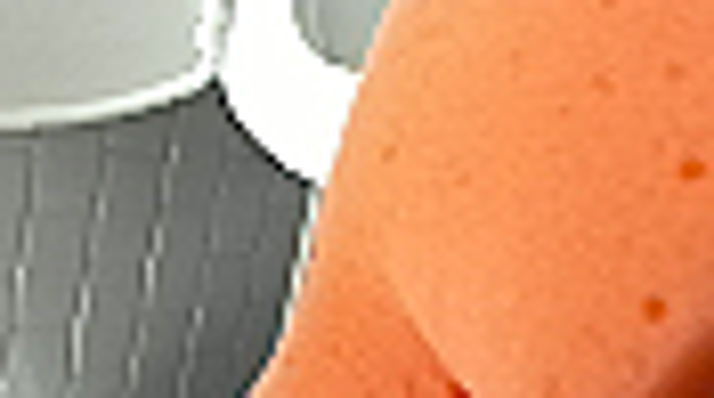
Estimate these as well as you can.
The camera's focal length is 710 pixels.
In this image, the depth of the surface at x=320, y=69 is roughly 513mm.
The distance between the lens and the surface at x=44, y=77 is 575mm.
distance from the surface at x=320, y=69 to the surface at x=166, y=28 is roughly 169mm
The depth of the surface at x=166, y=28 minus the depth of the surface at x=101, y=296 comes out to -372mm.
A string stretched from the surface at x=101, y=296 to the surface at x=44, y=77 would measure 468mm.
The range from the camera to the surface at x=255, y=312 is 1117mm.
